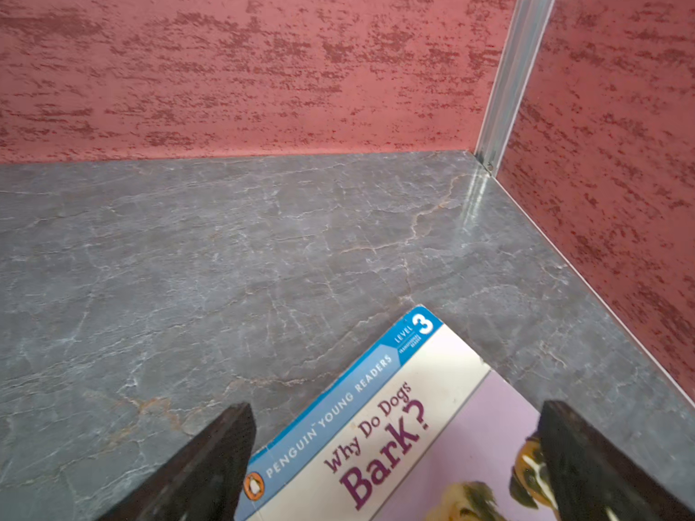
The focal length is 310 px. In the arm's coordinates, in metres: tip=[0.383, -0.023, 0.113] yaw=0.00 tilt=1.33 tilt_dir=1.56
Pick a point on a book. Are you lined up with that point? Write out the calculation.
Book: pixel (410, 446)
Going straight down, the gripper lands at: (380, 504)
Gap right in the image: about 0.016 m
Gap up in the image: about 0.023 m
Image right, in the arm's axes = (cos(yaw), sin(yaw)) = (cos(0.00), sin(0.00)) = (1.000, 0.000)
Image up, in the arm's axes = (-sin(yaw), cos(yaw)) = (0.000, 1.000)
Move = gap right * image right + gap up * image up = 0.016 * (1.000, 0.000) + 0.023 * (0.000, 1.000) = (0.016, 0.023) m
Goal = tip + move = (0.383, -0.023) + (0.016, 0.023) = (0.399, 0.000) m
Distance to move = sqrt(0.016^2 + 0.023^2) = 0.028 m
Lined up (within 0.02 m)? 0.028 >= 0.02, so no
